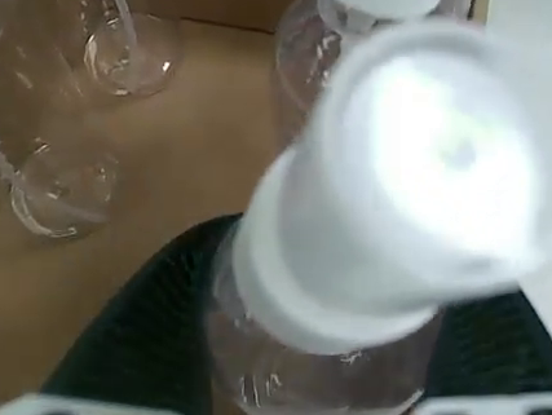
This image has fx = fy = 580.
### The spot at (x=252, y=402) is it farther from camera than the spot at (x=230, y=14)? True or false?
false

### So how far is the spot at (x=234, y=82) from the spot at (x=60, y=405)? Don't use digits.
seventeen centimetres

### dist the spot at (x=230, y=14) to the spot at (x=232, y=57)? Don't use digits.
two centimetres

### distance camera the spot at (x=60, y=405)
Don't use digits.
eight centimetres

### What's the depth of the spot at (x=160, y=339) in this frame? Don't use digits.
ten centimetres

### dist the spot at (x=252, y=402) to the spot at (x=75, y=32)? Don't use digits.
seventeen centimetres

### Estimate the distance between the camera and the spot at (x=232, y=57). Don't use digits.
twenty-four centimetres

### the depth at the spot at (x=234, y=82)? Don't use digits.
twenty-four centimetres

